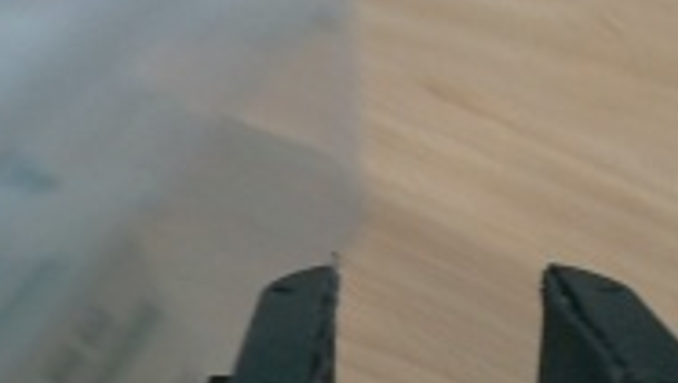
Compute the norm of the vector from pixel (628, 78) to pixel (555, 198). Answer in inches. 2.4
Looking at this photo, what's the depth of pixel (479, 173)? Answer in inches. 10.0
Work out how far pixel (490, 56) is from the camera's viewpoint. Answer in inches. 11.4
